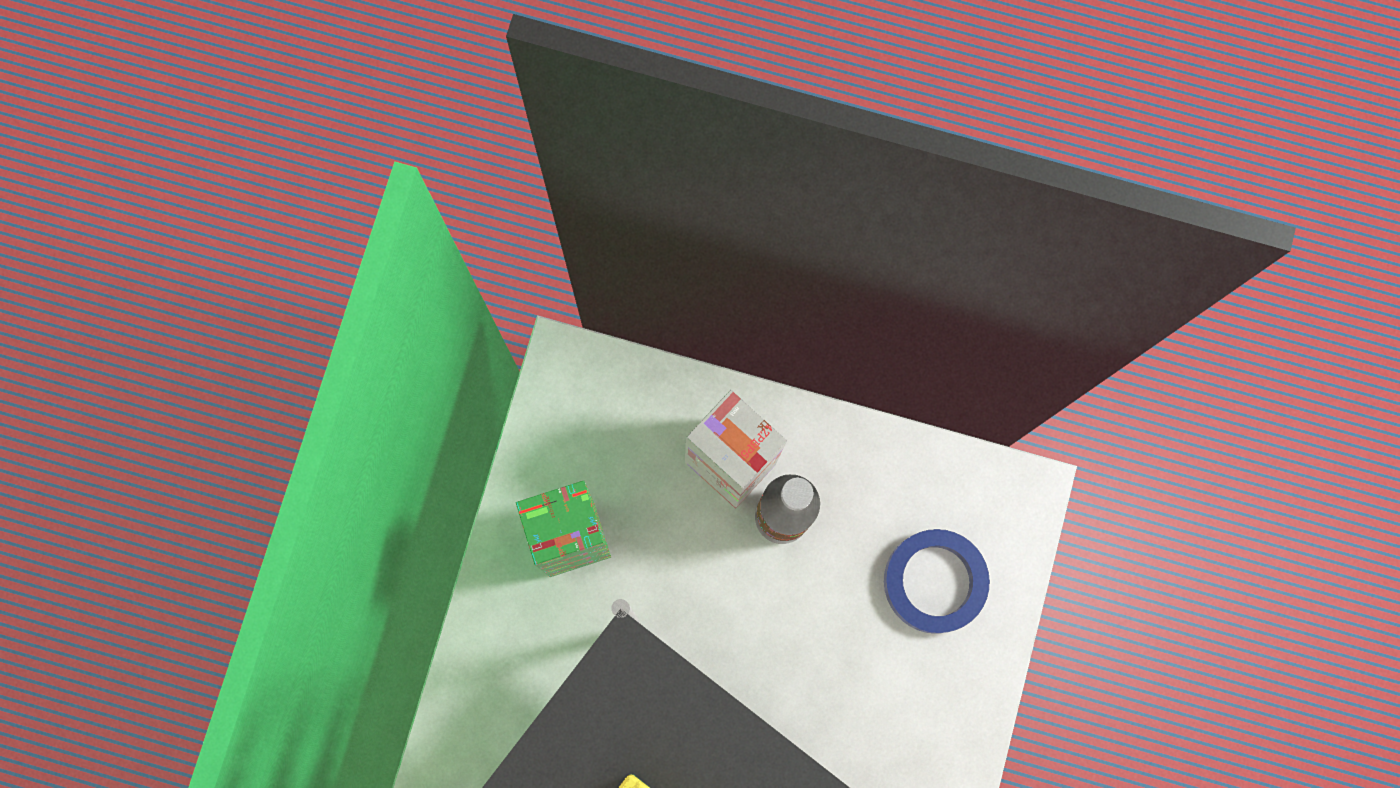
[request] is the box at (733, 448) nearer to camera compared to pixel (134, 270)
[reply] Yep
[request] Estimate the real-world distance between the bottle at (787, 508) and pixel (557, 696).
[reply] A straight line from the bottle at (787, 508) to pixel (557, 696) would be 0.44 metres long.
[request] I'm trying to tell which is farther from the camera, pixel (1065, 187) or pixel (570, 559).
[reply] Measured from the camera, the farther of pixel (1065, 187) and pixel (570, 559) is pixel (570, 559).
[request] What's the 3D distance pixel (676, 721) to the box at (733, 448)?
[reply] Measured in 3D, the distance from pixel (676, 721) to the box at (733, 448) is 0.45 metres.
